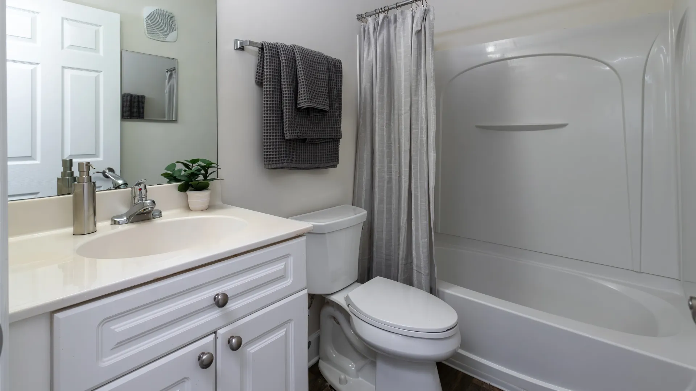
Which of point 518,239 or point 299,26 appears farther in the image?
point 518,239

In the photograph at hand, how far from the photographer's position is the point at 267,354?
3.05 ft

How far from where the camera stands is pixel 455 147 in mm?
2150

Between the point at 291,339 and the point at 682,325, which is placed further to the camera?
the point at 682,325

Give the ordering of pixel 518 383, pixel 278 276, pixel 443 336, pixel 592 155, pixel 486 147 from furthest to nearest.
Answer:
pixel 486 147 > pixel 592 155 > pixel 518 383 > pixel 443 336 > pixel 278 276

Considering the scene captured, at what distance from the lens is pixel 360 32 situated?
1938 millimetres

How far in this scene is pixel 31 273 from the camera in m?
0.65

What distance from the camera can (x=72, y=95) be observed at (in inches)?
38.0

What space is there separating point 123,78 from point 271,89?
1.68ft

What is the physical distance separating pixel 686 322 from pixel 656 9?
1.42 m

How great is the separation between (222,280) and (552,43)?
196cm

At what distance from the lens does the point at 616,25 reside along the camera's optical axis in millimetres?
1591

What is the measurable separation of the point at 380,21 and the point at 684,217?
1658 millimetres

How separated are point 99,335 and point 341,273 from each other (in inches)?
40.5

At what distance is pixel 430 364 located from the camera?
1302mm

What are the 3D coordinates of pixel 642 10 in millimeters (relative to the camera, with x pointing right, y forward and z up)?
(1441, 1641, 907)

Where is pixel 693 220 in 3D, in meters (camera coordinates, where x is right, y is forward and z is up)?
(1.30, 1.27, -0.10)

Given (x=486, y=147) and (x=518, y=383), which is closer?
(x=518, y=383)

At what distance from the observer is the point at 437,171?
7.39 ft

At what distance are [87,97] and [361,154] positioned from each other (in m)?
1.26

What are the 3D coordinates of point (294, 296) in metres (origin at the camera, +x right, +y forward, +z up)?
(-0.16, 1.01, -0.30)

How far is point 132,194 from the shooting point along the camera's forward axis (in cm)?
107

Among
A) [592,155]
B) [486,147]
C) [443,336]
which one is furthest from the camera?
[486,147]
